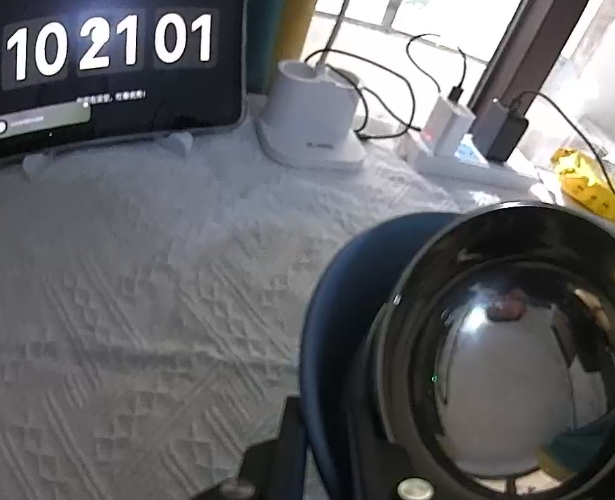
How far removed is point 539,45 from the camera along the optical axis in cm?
49.6

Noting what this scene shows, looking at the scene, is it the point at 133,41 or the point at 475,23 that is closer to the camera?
the point at 133,41

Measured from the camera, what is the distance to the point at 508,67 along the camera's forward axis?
54.4 cm

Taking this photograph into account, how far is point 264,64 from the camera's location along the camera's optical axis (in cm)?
41.4

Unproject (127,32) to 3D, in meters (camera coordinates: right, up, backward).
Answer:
(-0.153, 0.191, -0.300)

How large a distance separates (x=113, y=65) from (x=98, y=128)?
0.056m

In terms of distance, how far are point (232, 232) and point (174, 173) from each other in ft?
0.268

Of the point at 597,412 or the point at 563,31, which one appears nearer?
the point at 597,412

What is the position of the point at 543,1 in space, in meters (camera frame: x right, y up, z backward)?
(0.330, 0.377, -0.456)

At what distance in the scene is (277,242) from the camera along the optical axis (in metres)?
0.307

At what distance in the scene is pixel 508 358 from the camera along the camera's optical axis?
0.133 meters

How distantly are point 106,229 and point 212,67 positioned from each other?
0.178 metres

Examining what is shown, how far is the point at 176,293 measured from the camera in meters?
0.252

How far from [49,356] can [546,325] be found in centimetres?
24.6

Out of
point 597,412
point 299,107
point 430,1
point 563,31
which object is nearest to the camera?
point 597,412

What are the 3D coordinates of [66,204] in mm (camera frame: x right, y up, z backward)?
(-182, 40, -277)

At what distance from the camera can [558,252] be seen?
0.135m

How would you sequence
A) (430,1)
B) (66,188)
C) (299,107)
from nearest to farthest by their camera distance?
(66,188) → (299,107) → (430,1)

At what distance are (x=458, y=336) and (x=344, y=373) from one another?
0.043 metres

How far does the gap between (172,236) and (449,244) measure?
20.8 cm

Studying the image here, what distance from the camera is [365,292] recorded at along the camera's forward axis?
136 mm

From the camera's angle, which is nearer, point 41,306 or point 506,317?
point 506,317

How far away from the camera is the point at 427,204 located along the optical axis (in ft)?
1.309
